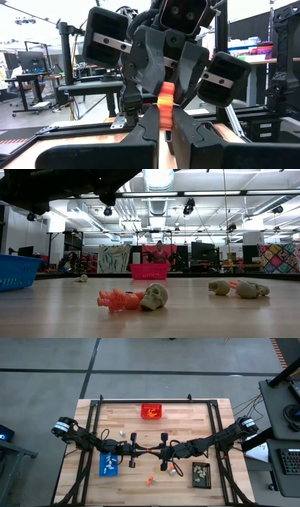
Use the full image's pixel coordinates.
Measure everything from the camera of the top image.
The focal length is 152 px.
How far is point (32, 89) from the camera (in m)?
3.988
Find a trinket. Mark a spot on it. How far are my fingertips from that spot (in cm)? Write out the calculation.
Where the fingertips would meet: pixel (165, 112), depth ≈ 11.0 cm
Trinket: pixel (165, 101), depth ≈ 10.1 cm
Forward = object depth - fingertip depth = 10.1 - 11.0 = -0.9 cm
Right of the fingertips ≈ -0.1 cm
Down from the fingertips ≈ -0.9 cm
Straight-line distance = √(forward² + right² + down²) = √((-0.9)² + (-0.1)² + (-0.9)²) = 1.3 cm
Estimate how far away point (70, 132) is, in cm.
58.7
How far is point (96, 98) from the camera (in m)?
4.519
